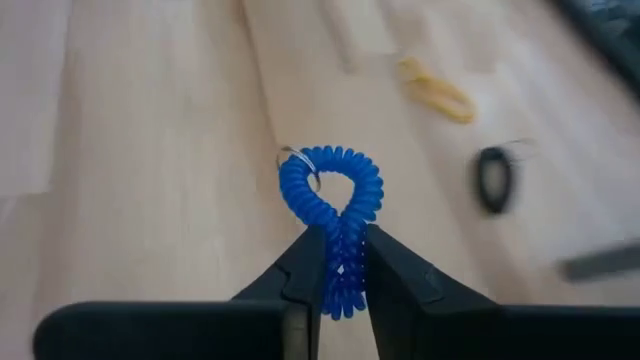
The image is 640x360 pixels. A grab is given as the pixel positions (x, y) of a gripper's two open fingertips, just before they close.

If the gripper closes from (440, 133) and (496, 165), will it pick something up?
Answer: No

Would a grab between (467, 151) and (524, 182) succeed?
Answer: Yes

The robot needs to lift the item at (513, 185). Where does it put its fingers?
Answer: [[481, 220], [507, 148]]

